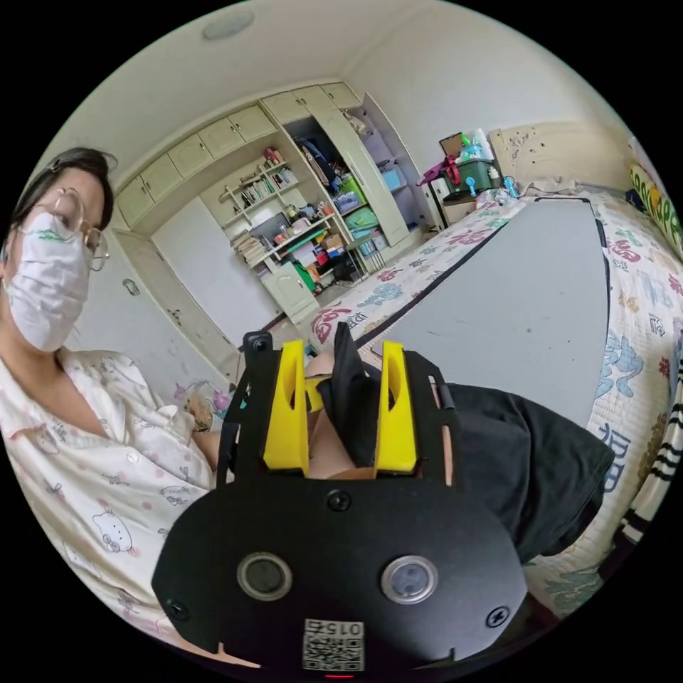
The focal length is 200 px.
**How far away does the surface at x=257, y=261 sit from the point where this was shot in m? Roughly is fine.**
2.8

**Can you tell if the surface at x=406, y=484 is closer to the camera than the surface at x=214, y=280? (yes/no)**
yes

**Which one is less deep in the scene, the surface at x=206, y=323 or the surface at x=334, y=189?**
surface at x=334, y=189

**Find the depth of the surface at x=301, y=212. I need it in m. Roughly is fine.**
3.0

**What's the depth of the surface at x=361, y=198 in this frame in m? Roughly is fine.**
2.9

